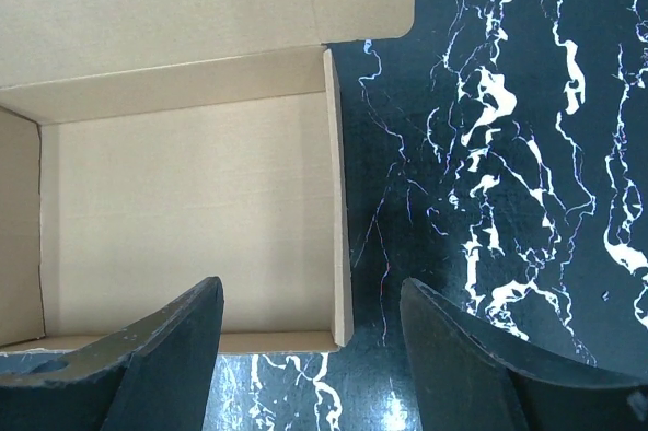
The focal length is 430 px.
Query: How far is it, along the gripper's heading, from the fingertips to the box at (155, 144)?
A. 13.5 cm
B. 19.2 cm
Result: B. 19.2 cm
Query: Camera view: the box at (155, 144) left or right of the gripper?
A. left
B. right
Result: A. left
